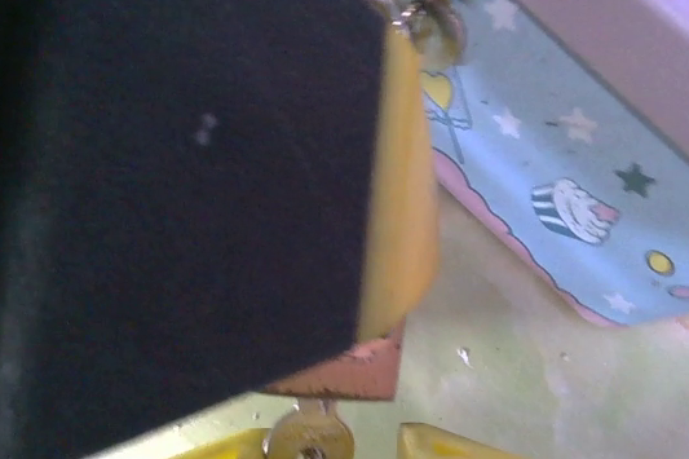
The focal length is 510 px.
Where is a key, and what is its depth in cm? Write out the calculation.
Position in the image: (310, 436)
Endpoints: (268, 435), (352, 458)
Size in pixels = √((352 − 268)² + (458 − 435)²) = 87 px
True size ≈ 1.6 cm
Distance = focal length × true size ÷ size in pixels = 510 × 1.6 ÷ 87 = 9.4 cm
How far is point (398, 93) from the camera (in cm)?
5.4
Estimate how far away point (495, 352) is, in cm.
12.7
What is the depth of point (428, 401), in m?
0.123
